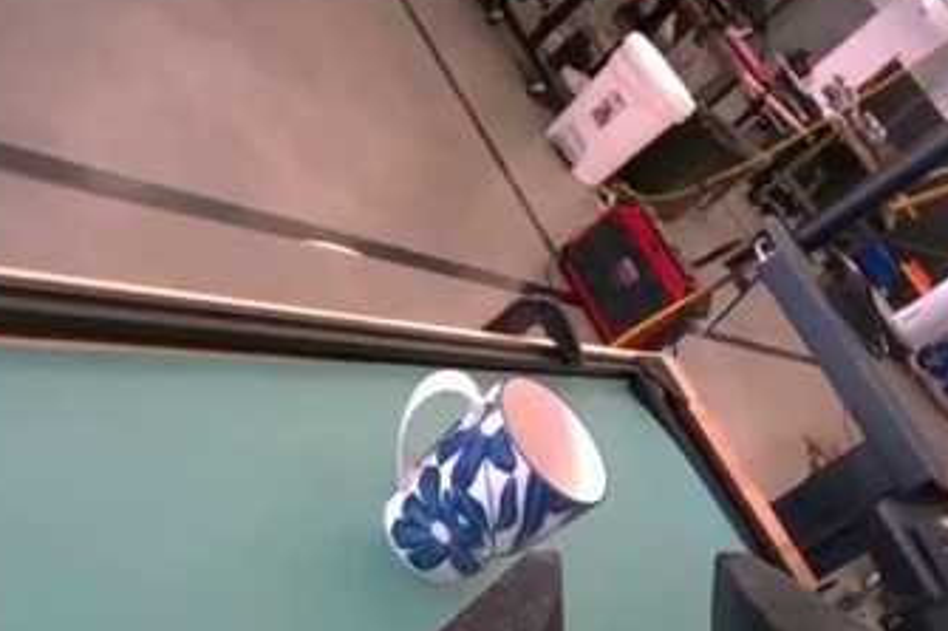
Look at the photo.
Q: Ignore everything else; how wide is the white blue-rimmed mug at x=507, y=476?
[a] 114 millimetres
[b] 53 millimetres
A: a
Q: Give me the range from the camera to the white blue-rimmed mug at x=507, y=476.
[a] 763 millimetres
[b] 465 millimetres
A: b
